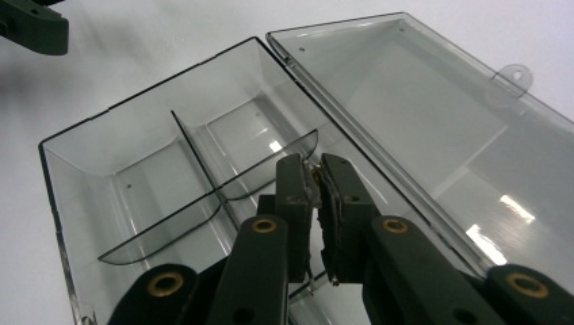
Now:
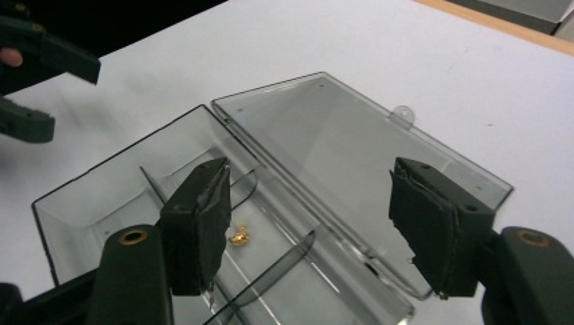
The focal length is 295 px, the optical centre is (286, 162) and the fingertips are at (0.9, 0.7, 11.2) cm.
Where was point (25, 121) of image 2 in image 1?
[30, 19]
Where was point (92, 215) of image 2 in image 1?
[113, 164]
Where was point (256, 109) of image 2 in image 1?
[321, 50]
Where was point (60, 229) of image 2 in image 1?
[73, 177]
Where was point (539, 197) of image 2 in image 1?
out of view
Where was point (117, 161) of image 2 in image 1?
[144, 100]
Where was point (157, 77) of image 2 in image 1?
[196, 1]
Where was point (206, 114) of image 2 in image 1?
[258, 50]
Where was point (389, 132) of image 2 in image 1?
[490, 98]
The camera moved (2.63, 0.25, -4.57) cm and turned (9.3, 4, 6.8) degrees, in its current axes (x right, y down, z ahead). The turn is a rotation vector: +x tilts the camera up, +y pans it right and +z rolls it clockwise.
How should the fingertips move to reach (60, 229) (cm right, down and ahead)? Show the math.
Match in image 1: (73, 177)
Lens distortion: small
Corrected for the turn = (73, 177) rotated by (-9.3, -4, -6.8) degrees = (39, 257)
Shift in y = 257 - 229 = 28 px
Pixels from centre = 257 - 162 = 95 px
Depth = (focal length × move down - pixels from centre × move ahead) / shift = (295 × 0.25 - 95 × (-4.57)) / 28 = (73.75 - (-434.15)) / 28 = 507.9 / 28 = 18.1 cm
Right of the camera ≈ -14.0 cm
Down from the camera ≈ 4.2 cm
From the fingertips = (right, down, depth) - fingertips = (-14.0, 4.2, 18.1) - (0.9, 0.7, 11.2) = (-14.9, 3.5, 6.9) cm
Between the fingers? no
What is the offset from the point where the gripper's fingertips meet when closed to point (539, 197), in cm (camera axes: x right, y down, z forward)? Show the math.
Match in image 1: out of view, so can't triangulate
Depth ≈ 19.6 cm
Right of the camera ≈ 17.0 cm
Down from the camera ≈ 2.3 cm
From the fingertips = (right, down, depth) - fingertips = (17.0, 2.3, 19.6) - (0.9, 0.7, 11.2) = (16.1, 1.6, 8.4) cm
Between the fingers? no
